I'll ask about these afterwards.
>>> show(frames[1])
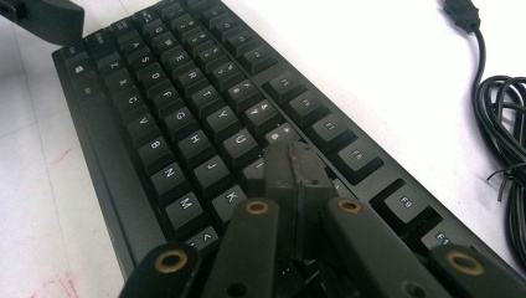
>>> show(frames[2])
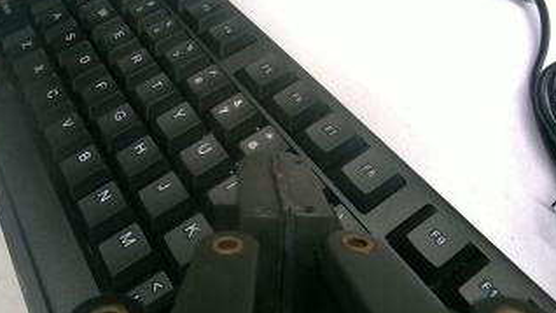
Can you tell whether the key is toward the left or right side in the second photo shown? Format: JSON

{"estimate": "left"}

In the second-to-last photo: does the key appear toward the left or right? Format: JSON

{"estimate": "left"}

